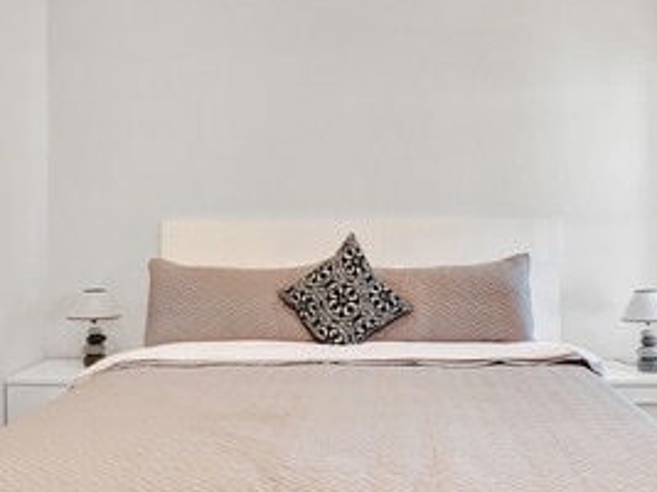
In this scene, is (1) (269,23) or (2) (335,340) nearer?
(2) (335,340)

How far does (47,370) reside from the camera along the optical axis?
368 centimetres

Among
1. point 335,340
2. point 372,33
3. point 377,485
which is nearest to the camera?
point 377,485

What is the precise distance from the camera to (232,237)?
12.7ft

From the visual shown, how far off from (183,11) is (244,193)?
34.8 inches

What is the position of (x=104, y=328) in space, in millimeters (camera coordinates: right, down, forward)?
(-1038, 380, 3972)

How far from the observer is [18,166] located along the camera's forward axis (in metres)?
3.68

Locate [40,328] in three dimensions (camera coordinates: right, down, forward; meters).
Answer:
(-1.33, 0.38, 3.95)

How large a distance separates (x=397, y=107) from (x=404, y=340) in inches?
45.8

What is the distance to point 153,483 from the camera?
5.55ft

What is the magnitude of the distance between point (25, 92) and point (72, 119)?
28cm

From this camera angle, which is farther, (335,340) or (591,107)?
(591,107)

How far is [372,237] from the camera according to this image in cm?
386

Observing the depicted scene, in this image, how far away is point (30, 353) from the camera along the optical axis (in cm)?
384

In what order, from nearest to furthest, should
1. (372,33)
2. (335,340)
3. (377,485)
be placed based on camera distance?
(377,485), (335,340), (372,33)

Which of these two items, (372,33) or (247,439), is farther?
(372,33)

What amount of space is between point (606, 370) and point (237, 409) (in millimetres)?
1897

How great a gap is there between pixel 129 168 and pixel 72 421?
2002mm

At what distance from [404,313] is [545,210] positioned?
99 centimetres

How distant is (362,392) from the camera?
8.35ft

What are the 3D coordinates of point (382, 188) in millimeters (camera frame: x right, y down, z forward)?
(241, -263, 3956)

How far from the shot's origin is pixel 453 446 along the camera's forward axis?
1944mm

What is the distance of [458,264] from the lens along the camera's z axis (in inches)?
151
